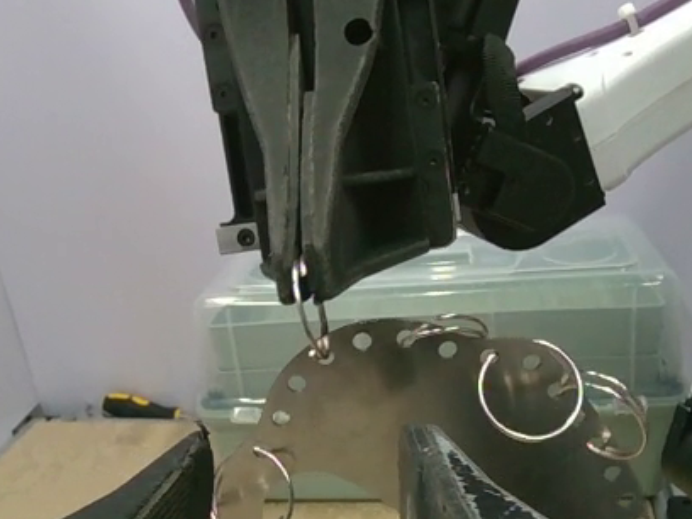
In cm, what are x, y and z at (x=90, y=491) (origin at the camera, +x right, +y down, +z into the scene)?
(-26.7, 24.2, 74.5)

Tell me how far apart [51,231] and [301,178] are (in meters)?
0.794

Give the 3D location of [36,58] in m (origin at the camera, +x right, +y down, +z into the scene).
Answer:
(-0.338, -0.218, 0.815)

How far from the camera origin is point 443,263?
651mm

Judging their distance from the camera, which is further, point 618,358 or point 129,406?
point 129,406

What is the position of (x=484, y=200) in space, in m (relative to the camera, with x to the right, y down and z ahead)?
(0.058, -0.024, 0.310)

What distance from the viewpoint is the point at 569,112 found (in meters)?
0.324

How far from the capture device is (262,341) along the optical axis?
624 mm

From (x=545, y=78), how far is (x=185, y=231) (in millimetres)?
573

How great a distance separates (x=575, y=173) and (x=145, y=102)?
591 millimetres

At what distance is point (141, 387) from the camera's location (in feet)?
3.064

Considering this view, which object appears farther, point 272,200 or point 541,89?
point 541,89

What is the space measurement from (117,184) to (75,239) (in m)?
0.097

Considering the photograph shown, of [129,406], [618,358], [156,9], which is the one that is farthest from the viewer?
[129,406]

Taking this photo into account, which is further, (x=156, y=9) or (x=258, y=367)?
(x=156, y=9)

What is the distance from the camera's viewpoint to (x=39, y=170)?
86.0cm

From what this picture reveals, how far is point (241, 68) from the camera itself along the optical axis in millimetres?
197

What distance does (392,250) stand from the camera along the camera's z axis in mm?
211

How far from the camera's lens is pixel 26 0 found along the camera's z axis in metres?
0.796

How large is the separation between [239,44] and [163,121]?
2.088 feet

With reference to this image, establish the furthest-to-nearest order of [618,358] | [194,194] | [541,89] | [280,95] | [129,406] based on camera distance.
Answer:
[129,406] > [194,194] > [618,358] > [541,89] > [280,95]

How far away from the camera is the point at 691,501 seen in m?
0.486
